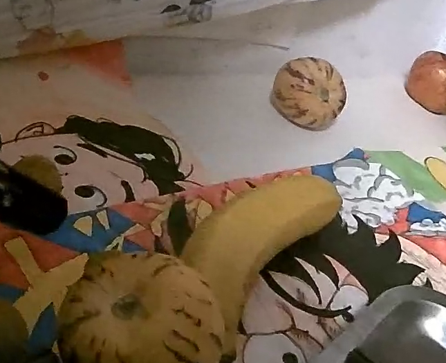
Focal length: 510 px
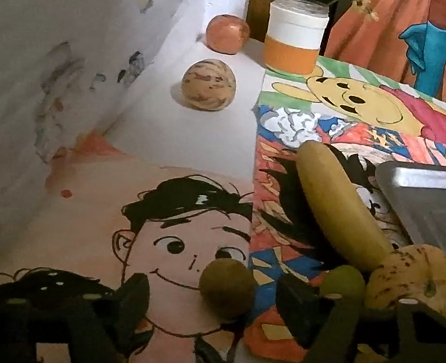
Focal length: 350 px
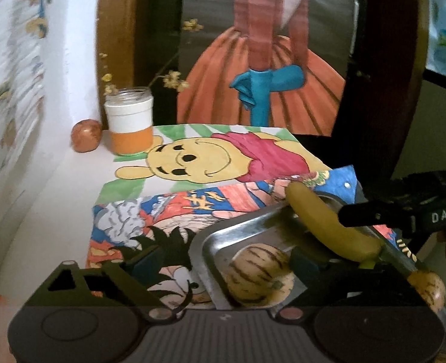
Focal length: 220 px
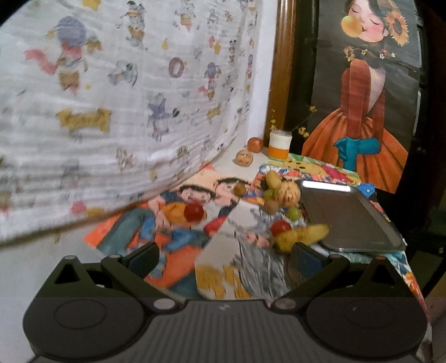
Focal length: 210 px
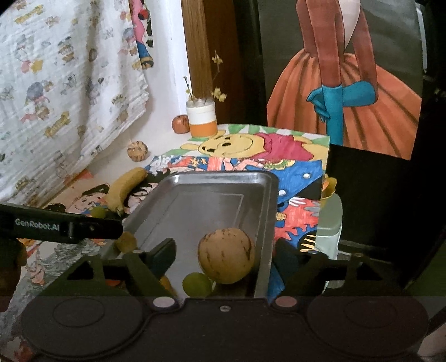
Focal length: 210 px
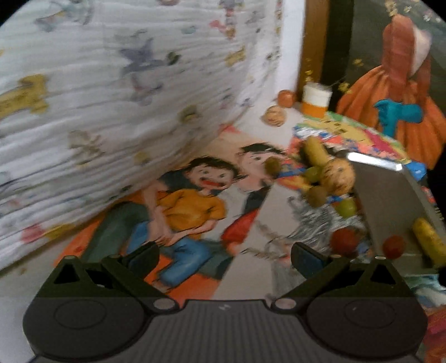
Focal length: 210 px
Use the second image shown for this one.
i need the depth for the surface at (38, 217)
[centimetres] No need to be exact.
18 centimeters
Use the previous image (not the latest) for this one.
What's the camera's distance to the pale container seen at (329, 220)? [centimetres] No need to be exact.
61 centimeters
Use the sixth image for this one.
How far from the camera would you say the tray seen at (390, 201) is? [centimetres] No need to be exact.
27 centimeters
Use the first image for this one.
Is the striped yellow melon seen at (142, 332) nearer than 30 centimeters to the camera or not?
yep
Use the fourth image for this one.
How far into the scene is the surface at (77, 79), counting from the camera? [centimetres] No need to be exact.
15 centimeters
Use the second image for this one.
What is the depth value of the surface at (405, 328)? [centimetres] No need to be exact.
8 centimeters
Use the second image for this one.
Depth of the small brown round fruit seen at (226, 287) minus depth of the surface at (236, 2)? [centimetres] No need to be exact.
-36 centimeters
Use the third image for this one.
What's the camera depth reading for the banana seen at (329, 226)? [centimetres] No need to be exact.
20 centimeters
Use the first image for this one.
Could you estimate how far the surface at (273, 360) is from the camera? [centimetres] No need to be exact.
20 centimeters
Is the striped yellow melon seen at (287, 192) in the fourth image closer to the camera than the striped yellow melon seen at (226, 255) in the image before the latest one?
nope
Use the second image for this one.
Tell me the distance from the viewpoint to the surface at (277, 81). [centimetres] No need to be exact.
44 centimeters
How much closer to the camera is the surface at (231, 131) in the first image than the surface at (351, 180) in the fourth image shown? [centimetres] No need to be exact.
31 centimeters
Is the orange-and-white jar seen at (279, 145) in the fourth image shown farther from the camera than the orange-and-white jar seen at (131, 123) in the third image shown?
yep
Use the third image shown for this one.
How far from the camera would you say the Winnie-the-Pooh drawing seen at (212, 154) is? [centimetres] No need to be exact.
38 centimeters
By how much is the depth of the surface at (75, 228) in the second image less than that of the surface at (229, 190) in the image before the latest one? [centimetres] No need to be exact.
14 centimeters
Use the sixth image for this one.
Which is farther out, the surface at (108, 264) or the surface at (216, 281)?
the surface at (216, 281)
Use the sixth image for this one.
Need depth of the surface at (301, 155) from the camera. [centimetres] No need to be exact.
36 centimeters
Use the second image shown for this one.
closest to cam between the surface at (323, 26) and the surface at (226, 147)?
the surface at (226, 147)
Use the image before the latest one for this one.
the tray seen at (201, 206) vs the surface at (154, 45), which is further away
the surface at (154, 45)
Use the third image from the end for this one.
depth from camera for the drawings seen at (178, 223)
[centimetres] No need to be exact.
31 centimeters
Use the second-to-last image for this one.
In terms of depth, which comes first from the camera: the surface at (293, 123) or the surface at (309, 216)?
the surface at (309, 216)
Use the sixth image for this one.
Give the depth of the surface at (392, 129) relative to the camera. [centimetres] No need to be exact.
66 centimeters
